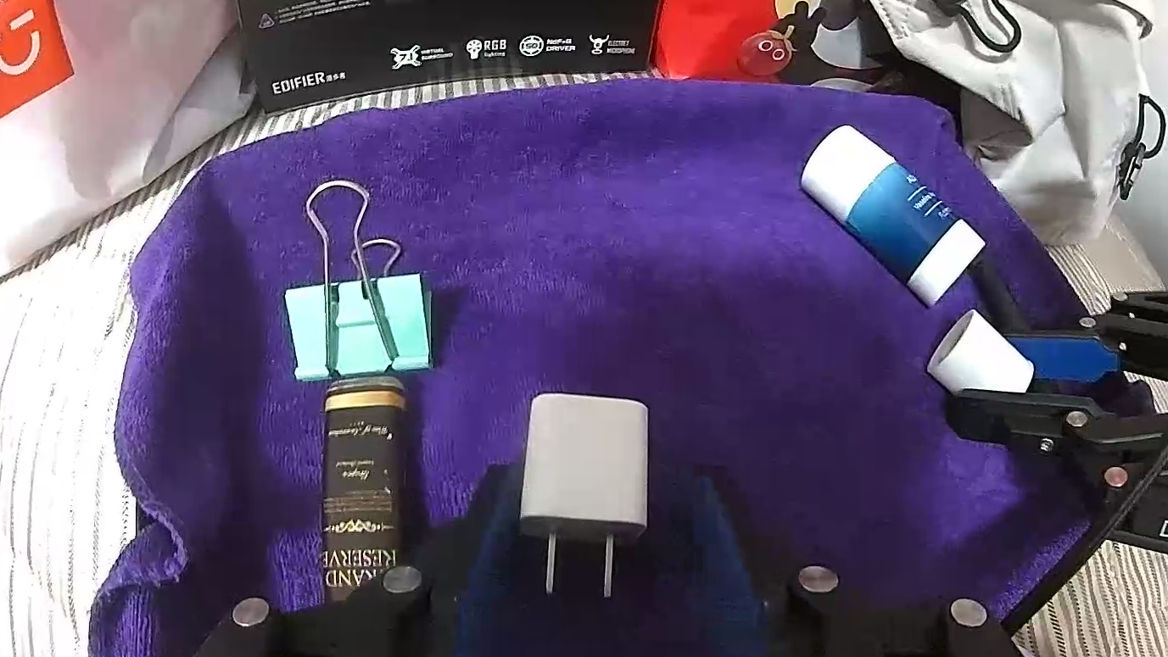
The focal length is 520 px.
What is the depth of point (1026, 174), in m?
0.213
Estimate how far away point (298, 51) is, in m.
0.188
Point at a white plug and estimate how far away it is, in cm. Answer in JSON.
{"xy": [586, 446], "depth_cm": 11.0}
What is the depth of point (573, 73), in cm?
24.9
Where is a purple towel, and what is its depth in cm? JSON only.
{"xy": [628, 239], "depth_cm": 17.8}
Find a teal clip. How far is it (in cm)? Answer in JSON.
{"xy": [360, 327], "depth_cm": 13.3}
